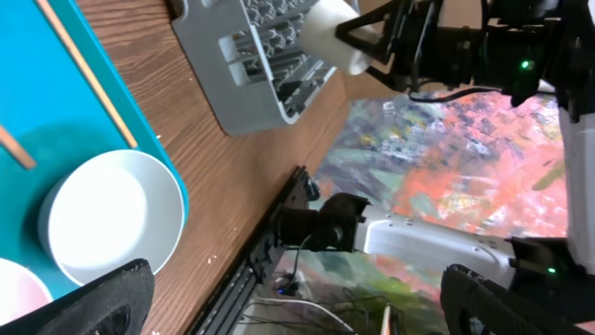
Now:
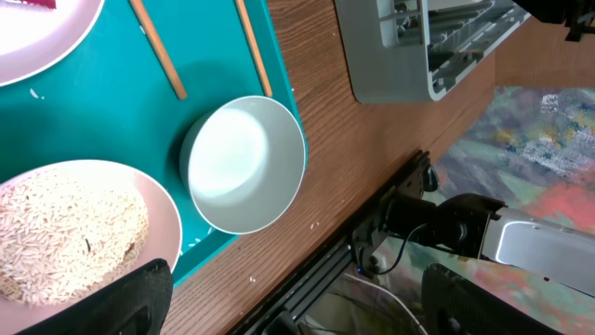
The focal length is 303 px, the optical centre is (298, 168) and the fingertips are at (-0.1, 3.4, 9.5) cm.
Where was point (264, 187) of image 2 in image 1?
[146, 237]
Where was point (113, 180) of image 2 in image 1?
out of view
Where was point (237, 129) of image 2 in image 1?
[106, 185]
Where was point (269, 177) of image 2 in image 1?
[149, 226]
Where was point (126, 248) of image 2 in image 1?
out of view
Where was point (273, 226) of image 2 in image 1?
[167, 271]
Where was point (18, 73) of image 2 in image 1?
out of view
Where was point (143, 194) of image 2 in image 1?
out of view
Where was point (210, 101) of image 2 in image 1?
[67, 164]
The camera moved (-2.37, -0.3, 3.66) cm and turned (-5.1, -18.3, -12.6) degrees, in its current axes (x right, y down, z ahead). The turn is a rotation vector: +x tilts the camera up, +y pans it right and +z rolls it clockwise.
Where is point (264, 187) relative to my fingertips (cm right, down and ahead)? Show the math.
Same point in image 1: (146, 237)
Lens distortion: small
Corrected for the turn = (146, 237) rotated by (5.1, 18.3, 12.6) degrees = (247, 183)
Disparity in x = 247 - 264 = -17 px
Pixels from centre = 247 - 298 = -51 px
Depth = (focal length × move right - pixels from centre × move ahead) / disparity = (303 × (-2.37) - (-51) × 3.66) / (-17) = (-718.11 - (-186.66)) / (-17) = -531.45 / (-17) = 31.3 cm
Right of the camera = (x - centre x) × depth / focal length = (264 - 298) × 31.3 / 303 = -3.5 cm
Down from the camera = (y - centre y) × depth / focal length = (187 - 168) × 31.3 / 303 = 2.0 cm
Offset = (right, down, depth) - fingertips = (-3.5, 2.0, 31.3) - (-0.1, 3.4, 9.5) = (-3.4, -1.4, 21.8) cm
Would the fingertips close on that exact spot? no
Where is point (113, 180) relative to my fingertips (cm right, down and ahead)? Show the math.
Same point in image 1: out of view, so can't triangulate
Depth by eye ≈ 20.5 cm
Right of the camera = (x - centre x) × depth / focal length = (113 - 298) × 20.5 / 303 = -12.5 cm
Down from the camera = (y - centre y) × depth / focal length = (180 - 168) × 20.5 / 303 = 0.8 cm
Offset = (right, down, depth) - fingertips = (-12.5, 0.8, 20.5) - (-0.1, 3.4, 9.5) = (-12.4, -2.6, 11.0) cm
Would the fingertips close on that exact spot? no
